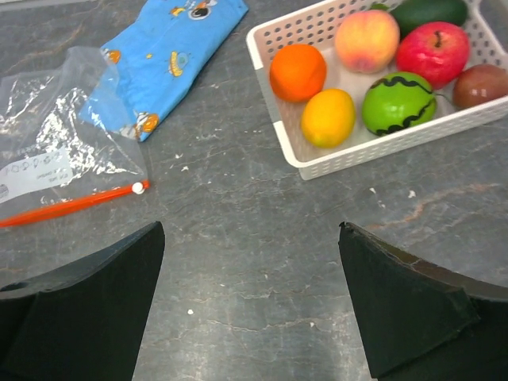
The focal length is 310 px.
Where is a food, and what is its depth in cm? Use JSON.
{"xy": [367, 35], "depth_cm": 38.3}
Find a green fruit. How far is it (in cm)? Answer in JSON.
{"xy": [399, 102], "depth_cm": 34.4}
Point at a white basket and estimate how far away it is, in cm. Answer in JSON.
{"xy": [311, 25], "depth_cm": 42.1}
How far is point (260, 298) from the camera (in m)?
0.40
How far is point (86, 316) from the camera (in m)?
0.08
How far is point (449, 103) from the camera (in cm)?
39.3
